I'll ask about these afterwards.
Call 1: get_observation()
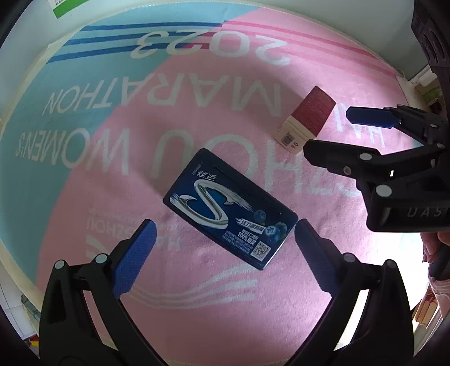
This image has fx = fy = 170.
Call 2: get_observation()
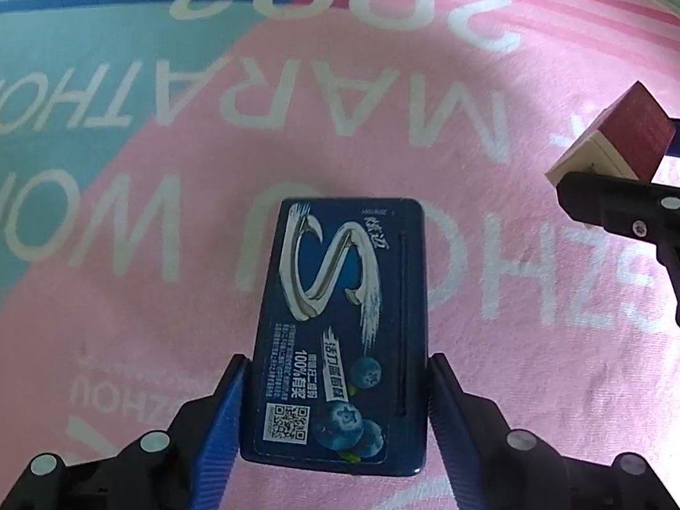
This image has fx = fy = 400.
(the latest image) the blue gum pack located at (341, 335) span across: 0.049 metres.
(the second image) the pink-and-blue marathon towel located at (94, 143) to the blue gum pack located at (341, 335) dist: 0.157 metres.
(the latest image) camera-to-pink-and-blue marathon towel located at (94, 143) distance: 0.163 metres.
